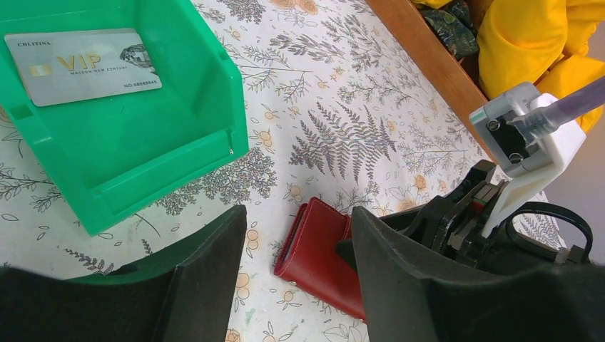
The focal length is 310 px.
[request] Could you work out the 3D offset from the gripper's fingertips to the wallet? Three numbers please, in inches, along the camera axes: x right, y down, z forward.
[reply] (0.3, 2.2, 4.0)
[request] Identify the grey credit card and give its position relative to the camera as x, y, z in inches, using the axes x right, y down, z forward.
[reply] (-6.7, -3.2, 9.0)
